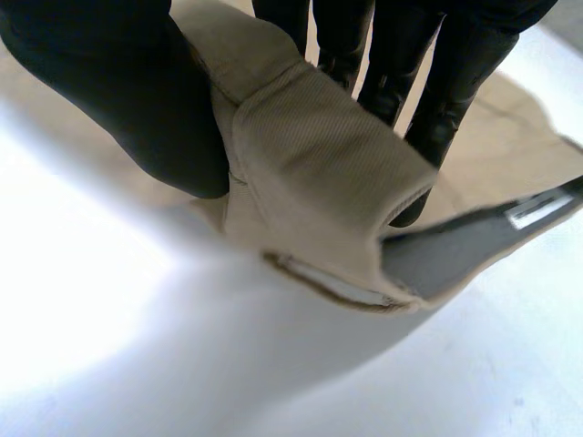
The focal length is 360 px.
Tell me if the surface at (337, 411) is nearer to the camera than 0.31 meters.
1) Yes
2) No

1

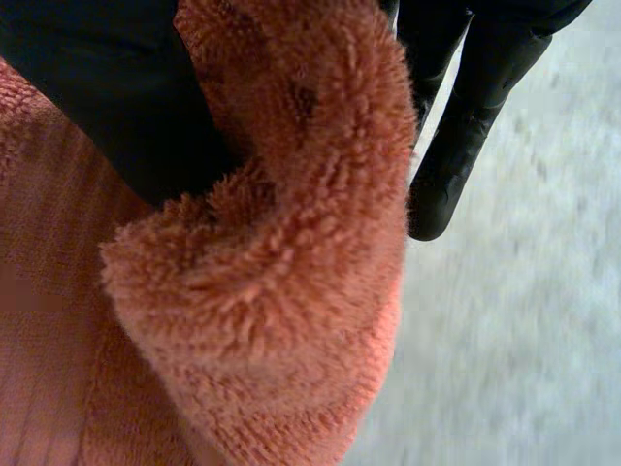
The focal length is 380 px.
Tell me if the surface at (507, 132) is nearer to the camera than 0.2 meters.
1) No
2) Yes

1

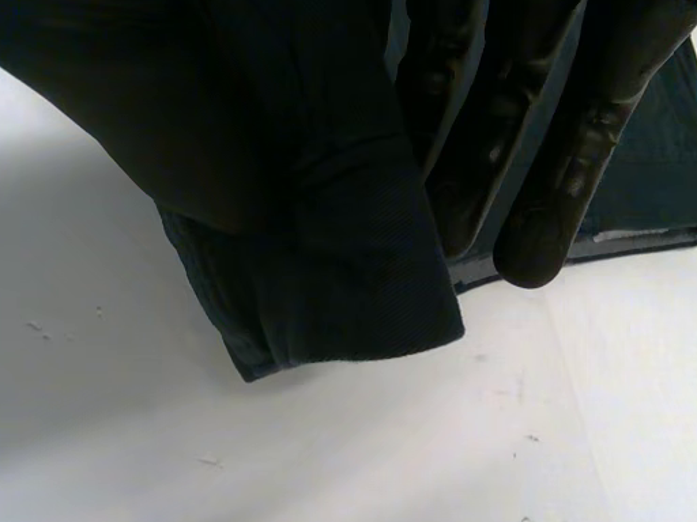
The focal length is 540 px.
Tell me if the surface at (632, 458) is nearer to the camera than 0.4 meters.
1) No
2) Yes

2

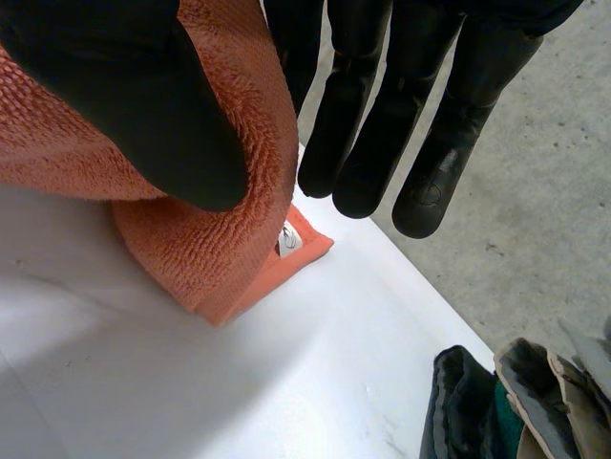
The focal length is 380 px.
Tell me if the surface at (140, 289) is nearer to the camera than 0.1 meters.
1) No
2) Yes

1

